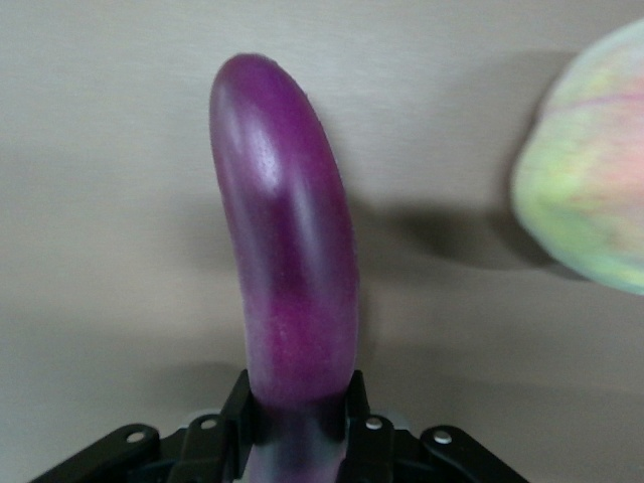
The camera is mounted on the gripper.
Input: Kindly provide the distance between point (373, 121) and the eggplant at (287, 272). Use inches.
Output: 2.8
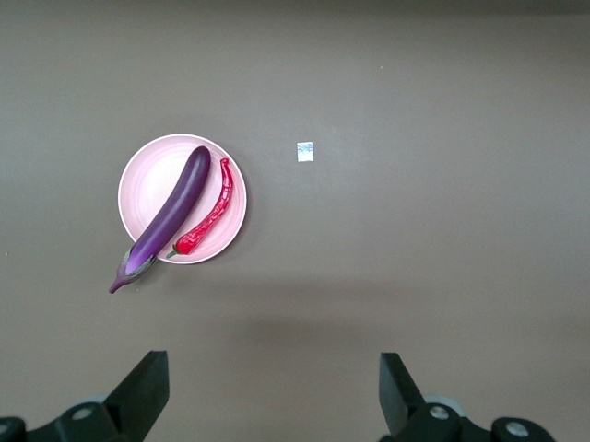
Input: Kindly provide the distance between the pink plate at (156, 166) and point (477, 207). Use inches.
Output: 20.0
